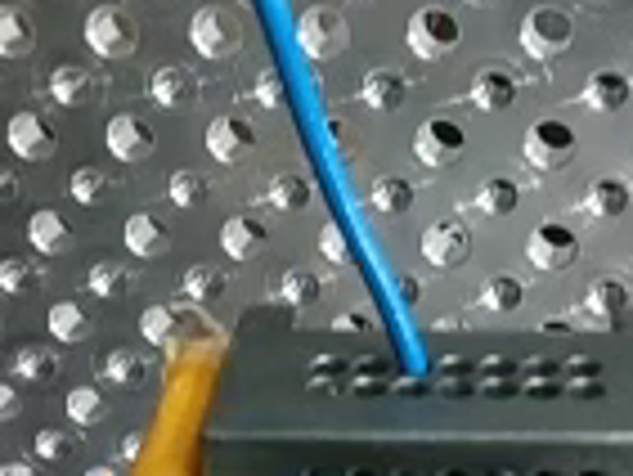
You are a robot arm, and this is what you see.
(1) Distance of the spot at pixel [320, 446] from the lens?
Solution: 4.5 inches
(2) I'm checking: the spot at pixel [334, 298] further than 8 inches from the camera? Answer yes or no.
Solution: yes
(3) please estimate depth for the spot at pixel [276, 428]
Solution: 4.6 inches
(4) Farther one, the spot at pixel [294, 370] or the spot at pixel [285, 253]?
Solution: the spot at pixel [285, 253]
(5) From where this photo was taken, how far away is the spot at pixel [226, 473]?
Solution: 4.6 inches
